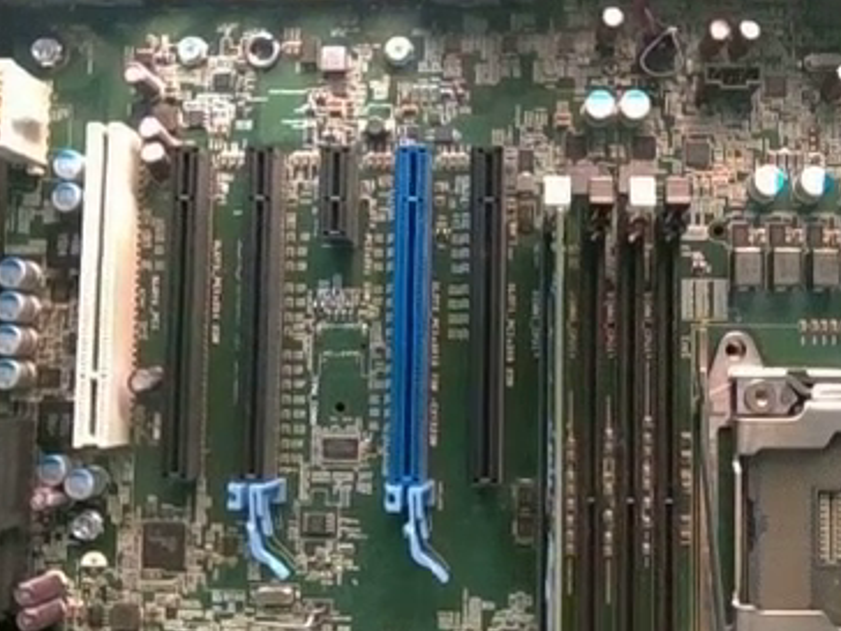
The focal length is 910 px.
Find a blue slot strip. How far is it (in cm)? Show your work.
Pixel: (405, 486)
Edges: (400, 144), (416, 562)
Size in pixels = √((416 − 400)² + (562 − 144)²) = 418 px
True size ≈ 11.0 cm
Distance = focal length × true size ÷ size in pixels = 910 × 11.0 ÷ 418 = 23.9 cm
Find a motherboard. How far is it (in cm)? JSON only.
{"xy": [708, 333], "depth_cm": 25.0}
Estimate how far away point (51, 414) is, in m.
0.248
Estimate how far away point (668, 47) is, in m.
0.239
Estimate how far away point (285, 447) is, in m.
0.250
